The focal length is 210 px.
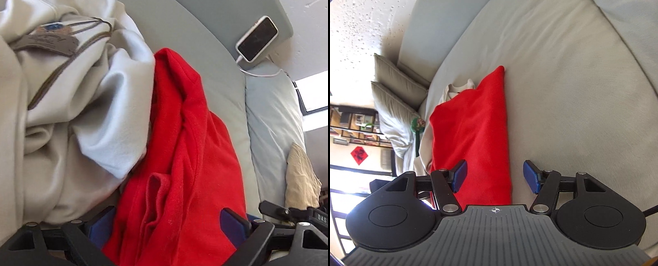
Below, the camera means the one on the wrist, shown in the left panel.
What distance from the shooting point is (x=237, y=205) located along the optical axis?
0.806 ft

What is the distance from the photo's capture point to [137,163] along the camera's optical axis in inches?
5.76

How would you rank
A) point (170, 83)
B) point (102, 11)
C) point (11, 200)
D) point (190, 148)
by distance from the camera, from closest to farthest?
point (11, 200)
point (190, 148)
point (170, 83)
point (102, 11)

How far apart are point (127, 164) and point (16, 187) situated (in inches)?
2.46

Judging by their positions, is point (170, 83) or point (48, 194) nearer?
point (48, 194)

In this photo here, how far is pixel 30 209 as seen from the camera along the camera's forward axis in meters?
0.08

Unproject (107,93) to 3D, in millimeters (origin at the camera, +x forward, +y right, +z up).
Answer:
(126, -36, 25)

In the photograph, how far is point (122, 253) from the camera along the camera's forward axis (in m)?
0.12

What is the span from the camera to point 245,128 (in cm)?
46.8

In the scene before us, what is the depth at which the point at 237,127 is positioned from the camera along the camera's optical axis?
1.404 ft

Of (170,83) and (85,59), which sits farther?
(170,83)

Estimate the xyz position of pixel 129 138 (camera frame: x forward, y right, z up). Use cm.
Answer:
(11.5, -1.9, -0.3)

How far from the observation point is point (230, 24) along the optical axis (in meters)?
0.52

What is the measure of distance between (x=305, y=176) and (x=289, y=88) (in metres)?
0.36

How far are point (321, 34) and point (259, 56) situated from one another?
368 mm

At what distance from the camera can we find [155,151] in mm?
152

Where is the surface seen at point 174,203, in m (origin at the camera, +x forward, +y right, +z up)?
(0.131, 0.007, -0.046)

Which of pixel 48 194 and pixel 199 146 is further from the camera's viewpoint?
pixel 199 146

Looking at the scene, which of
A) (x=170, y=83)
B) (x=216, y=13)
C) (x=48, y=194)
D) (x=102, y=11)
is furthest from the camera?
(x=216, y=13)

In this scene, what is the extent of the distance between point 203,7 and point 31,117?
0.54m

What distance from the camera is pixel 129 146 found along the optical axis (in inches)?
4.54

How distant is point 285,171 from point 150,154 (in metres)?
0.45

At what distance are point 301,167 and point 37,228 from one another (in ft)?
1.88
